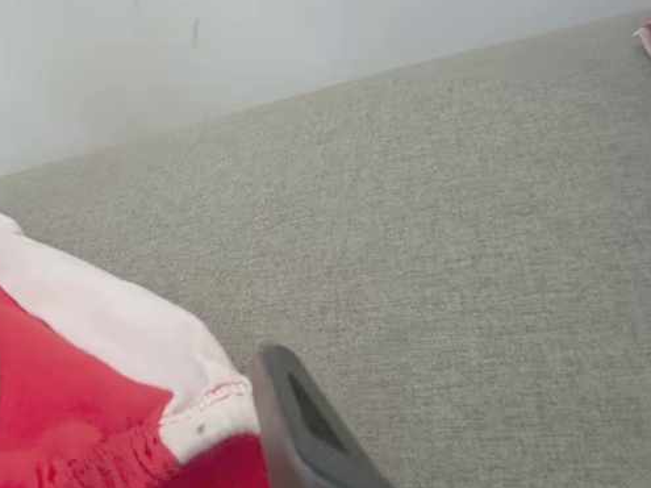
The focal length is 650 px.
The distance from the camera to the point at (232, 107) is 53.8 cm.
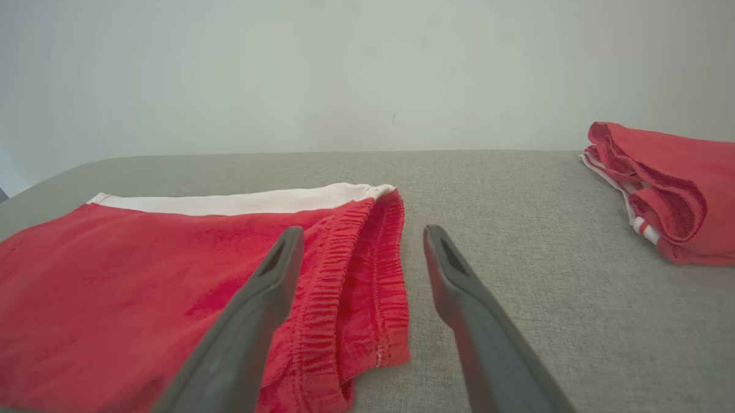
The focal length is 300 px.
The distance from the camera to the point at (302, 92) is 56.3 cm.
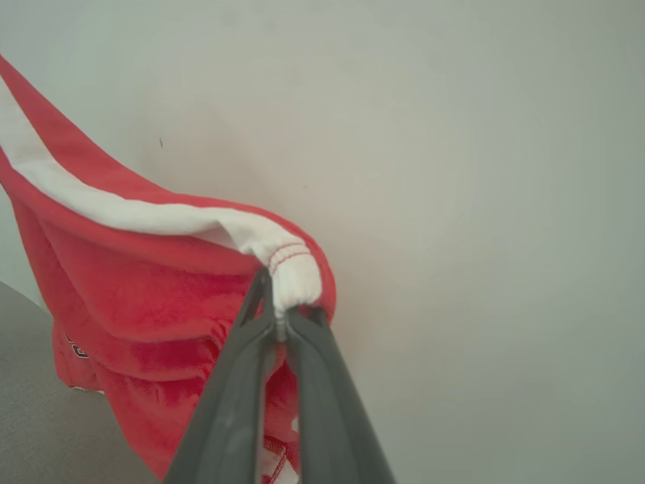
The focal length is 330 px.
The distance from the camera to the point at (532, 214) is 22.3 cm.
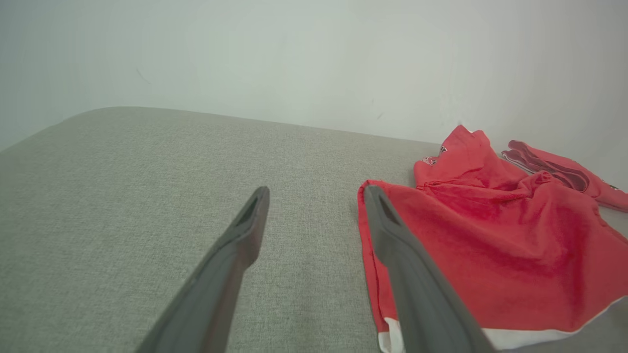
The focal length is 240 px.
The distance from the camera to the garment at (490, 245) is 22.0 cm.
